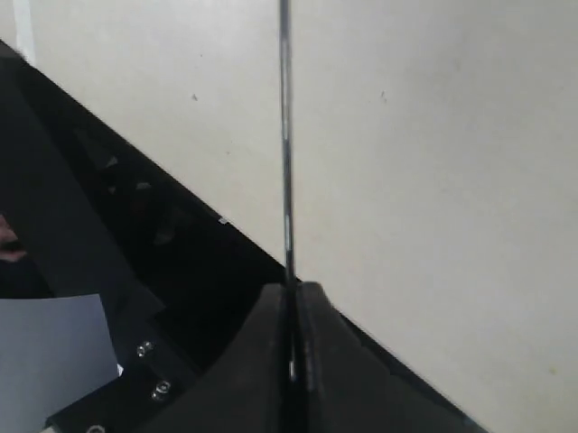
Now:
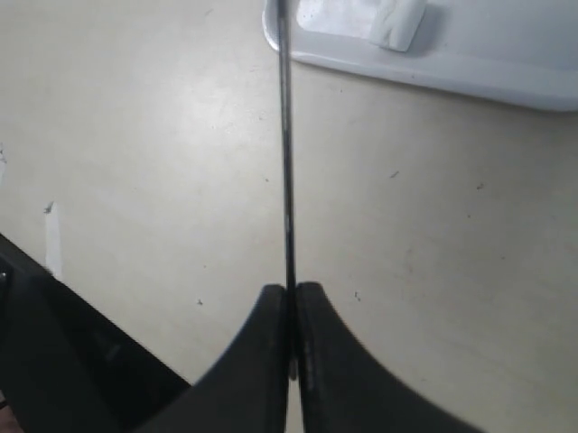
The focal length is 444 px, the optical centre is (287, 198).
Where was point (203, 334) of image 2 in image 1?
[198, 133]
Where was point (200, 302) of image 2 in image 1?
[194, 97]
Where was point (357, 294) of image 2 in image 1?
[385, 94]
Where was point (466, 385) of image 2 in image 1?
[496, 199]
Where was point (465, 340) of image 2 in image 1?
[508, 150]
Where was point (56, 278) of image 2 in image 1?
[29, 62]
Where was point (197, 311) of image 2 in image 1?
[191, 107]
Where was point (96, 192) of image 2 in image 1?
out of view
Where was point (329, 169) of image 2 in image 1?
out of view
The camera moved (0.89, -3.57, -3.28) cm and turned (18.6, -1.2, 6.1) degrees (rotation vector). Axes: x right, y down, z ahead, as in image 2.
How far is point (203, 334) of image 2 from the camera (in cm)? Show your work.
Same point in image 1: (198, 133)
Lens distortion: small
Without the rotation = (198, 133) rotated by (-18.6, 1.2, -6.1) degrees = (208, 288)
Disparity in y = 288 - 334 = -46 px
Pixels from centre = 288 - 198 = 90 px
Depth = (focal length × move down - pixels from centre × move ahead) / disparity = (444 × (-3.57) - 90 × (-3.28)) / (-46) = (-1585.08 - (-295.2)) / (-46) = -1289.88 / (-46) = 28.0 cm
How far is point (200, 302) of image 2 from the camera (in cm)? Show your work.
Same point in image 1: (194, 97)
Lens distortion: small
Without the rotation = (194, 97) rotated by (-18.6, 1.2, -6.1) degrees = (203, 253)
Disparity in y = 253 - 302 = -49 px
Pixels from centre = 253 - 198 = 55 px
Depth = (focal length × move down - pixels from centre × move ahead) / disparity = (444 × (-3.57) - 55 × (-3.28)) / (-49) = (-1585.08 - (-180.4)) / (-49) = -1404.68 / (-49) = 28.7 cm
